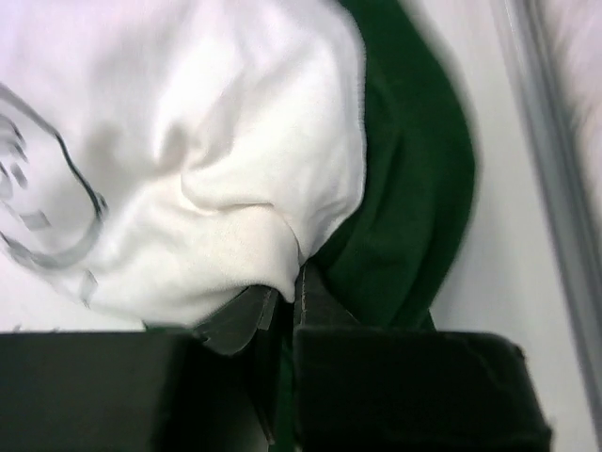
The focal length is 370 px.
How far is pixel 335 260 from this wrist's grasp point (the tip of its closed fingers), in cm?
2.2

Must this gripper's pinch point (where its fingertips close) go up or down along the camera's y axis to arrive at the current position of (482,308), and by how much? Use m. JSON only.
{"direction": "down", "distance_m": 0.027}

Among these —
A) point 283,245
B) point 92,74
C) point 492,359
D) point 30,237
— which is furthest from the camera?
point 30,237

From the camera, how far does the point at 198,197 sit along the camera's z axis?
6.04 inches

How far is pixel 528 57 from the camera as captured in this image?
0.607 feet

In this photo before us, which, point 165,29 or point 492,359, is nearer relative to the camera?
point 492,359

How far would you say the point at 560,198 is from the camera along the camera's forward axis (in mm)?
192

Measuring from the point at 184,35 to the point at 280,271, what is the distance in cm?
11.1

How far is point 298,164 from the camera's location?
147mm

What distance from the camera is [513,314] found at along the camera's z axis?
20.4 cm

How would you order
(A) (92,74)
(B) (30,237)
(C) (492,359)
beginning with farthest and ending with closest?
(B) (30,237) → (A) (92,74) → (C) (492,359)

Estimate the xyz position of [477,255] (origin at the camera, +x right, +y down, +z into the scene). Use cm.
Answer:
(9.6, 1.4, 20.2)

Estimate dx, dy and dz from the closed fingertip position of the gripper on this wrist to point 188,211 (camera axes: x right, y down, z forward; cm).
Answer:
(-4.4, -2.5, 0.9)

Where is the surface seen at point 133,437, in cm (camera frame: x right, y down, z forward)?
(-1.5, 1.8, 3.2)

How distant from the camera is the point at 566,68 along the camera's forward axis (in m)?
0.179

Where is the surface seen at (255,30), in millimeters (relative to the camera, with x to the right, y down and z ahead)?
(-20, -83, 151)

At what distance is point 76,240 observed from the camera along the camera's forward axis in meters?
0.186

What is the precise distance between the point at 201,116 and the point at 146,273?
74 millimetres

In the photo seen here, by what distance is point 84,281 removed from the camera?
0.613ft

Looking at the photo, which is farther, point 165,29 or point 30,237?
point 30,237

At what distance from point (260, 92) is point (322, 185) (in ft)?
0.151

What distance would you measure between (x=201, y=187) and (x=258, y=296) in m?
0.066

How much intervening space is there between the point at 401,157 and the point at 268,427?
11.9 centimetres

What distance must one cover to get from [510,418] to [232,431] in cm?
5.2

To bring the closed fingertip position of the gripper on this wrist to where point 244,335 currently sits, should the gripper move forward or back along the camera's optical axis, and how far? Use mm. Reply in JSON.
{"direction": "back", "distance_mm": 72}

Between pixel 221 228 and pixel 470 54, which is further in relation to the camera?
pixel 470 54

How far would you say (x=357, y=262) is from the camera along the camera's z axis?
15.8cm
